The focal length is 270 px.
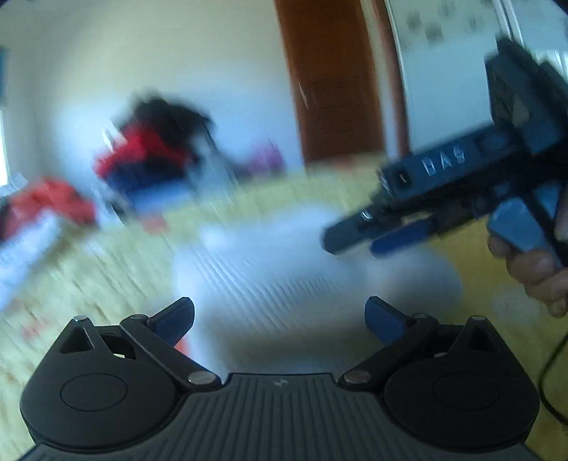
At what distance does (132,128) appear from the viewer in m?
1.44

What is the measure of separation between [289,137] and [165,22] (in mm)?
1692

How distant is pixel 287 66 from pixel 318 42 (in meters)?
0.42

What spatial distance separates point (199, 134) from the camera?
192.0cm

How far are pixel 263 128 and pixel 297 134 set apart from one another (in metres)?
0.32

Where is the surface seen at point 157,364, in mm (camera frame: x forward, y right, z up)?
(66, -36, -38)

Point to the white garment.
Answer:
(284, 269)

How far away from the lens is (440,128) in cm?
110.9

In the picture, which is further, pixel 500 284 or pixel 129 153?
pixel 129 153

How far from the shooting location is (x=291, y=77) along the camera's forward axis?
2117 millimetres

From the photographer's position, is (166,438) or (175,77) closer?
(166,438)

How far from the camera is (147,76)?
1.87 meters

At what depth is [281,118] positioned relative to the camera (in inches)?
88.96

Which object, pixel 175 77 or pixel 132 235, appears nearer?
pixel 132 235

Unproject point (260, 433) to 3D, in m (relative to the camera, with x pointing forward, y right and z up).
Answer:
(0.043, -0.004, -0.040)

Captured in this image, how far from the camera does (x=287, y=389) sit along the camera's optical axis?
0.06 m

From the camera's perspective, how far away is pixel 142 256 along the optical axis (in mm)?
429

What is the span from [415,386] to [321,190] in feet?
1.87
